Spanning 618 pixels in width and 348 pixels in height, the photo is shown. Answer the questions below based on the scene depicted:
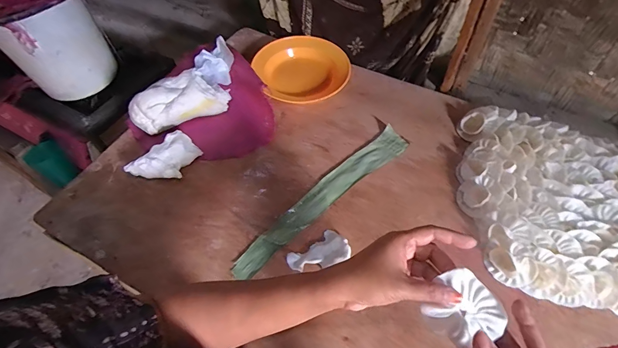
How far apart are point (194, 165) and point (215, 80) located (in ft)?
0.76

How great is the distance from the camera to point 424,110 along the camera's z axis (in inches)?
29.33

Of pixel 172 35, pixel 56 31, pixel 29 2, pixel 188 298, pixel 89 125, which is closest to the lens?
pixel 188 298

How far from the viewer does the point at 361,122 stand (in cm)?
74.1

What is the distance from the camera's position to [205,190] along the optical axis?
0.66 metres

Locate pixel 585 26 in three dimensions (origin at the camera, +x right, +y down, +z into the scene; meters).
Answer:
(0.563, -0.301, 0.701)

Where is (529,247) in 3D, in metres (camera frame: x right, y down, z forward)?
(0.340, 0.113, 0.531)

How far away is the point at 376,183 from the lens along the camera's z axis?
0.65 m

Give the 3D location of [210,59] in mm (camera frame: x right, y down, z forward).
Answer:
(-228, -266, 796)

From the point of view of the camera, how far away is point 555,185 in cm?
58.6

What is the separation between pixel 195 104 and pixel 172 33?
2.226ft

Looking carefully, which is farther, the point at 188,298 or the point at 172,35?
the point at 172,35

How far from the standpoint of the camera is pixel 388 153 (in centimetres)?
68.4

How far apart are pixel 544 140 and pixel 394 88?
318 mm

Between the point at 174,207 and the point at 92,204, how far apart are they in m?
0.15

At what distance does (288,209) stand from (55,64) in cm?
70.6

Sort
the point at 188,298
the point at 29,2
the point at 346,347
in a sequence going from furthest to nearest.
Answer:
the point at 29,2, the point at 346,347, the point at 188,298

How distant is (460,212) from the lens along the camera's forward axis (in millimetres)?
606

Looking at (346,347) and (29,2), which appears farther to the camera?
(29,2)

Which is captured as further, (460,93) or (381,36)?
(460,93)

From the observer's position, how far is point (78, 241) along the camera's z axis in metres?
0.60

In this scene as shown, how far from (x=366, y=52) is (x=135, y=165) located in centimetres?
56.6

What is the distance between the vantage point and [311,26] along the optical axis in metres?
0.84
